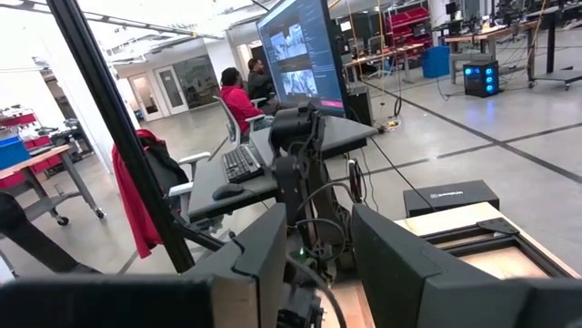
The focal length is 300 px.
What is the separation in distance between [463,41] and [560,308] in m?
5.985

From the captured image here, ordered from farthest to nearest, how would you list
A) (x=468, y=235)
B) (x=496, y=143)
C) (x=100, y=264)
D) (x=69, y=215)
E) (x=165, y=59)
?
(x=165, y=59)
(x=69, y=215)
(x=496, y=143)
(x=100, y=264)
(x=468, y=235)

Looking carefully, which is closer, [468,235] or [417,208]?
[468,235]

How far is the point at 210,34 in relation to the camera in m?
5.233

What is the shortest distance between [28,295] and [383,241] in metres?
0.068

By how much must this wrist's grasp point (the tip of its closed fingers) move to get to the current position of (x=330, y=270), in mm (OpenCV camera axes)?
(55, 154, 379)

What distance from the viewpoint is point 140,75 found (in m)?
5.120

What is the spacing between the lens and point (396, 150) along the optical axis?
11.332 feet

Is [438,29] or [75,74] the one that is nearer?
[75,74]

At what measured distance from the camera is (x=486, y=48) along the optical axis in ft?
16.407

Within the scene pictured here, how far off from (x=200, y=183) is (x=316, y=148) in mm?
939

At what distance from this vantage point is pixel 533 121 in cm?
323.9

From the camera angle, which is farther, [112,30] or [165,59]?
[165,59]

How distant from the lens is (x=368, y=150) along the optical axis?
3678 mm

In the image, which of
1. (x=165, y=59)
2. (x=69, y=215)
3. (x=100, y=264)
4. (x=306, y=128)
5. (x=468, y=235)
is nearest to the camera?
(x=306, y=128)

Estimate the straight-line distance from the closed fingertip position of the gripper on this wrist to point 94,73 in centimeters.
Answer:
56.7

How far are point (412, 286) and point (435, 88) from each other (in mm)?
6234

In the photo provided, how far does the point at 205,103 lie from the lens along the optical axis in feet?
18.550

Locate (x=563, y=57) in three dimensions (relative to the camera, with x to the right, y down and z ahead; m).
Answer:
(4.211, -1.668, 4.544)

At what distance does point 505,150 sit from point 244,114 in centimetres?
267.3

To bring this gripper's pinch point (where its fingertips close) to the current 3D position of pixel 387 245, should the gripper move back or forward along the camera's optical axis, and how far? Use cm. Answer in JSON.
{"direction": "back", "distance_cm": 3.7}

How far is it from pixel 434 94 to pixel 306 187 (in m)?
5.518

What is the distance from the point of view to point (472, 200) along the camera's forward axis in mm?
1852

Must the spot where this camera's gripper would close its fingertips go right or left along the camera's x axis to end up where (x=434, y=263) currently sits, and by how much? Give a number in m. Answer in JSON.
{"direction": "right", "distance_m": 0.020}

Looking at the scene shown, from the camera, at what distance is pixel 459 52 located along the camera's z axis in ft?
17.884

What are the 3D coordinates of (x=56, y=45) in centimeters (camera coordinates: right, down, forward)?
(-273.4, -140.8, 342.2)

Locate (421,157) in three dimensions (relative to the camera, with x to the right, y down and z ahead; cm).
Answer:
(139.1, -9.3, 314.3)
